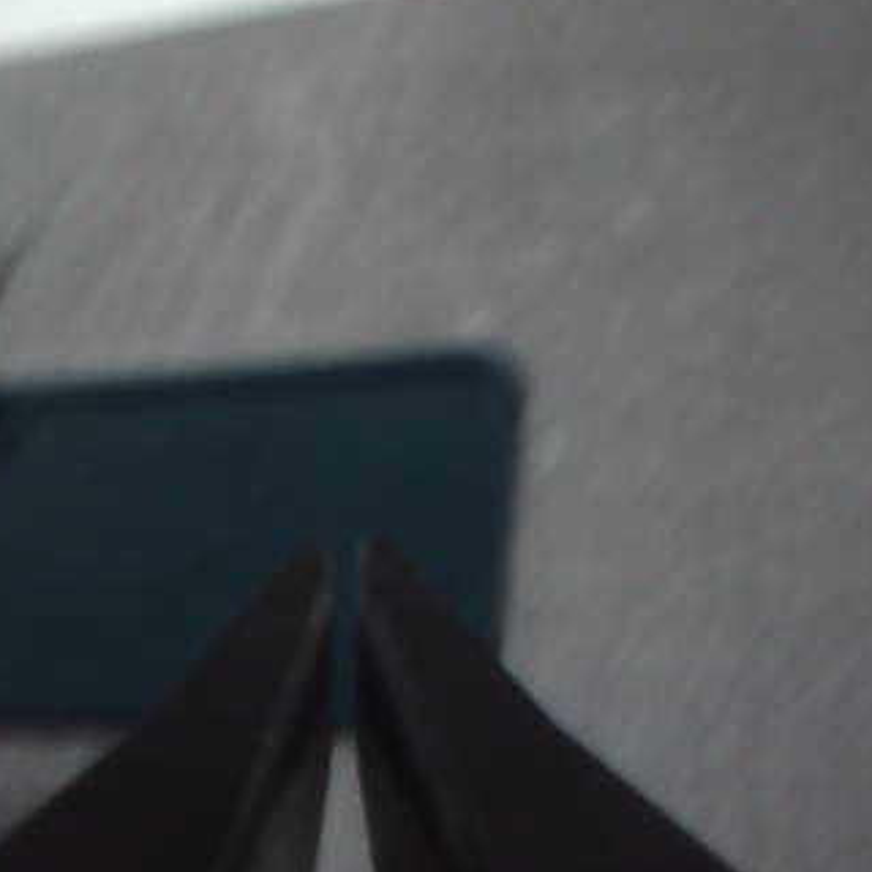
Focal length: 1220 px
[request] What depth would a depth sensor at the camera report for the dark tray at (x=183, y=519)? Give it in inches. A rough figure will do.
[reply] 18 inches.
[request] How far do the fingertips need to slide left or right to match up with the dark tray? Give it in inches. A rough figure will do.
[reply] Left by 2 inches.
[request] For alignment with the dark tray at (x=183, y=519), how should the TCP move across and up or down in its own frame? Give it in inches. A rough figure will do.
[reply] Left by 2 inches / down by 7 inches.
